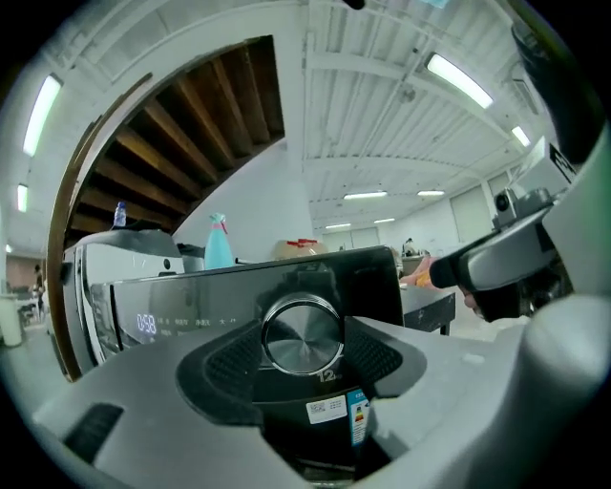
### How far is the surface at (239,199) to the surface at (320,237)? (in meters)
About 4.01 m.

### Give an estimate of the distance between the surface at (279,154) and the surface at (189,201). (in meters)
About 1.30 m.

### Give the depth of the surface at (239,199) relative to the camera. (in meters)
About 1.58 m.

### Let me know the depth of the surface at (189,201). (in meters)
About 1.49 m.

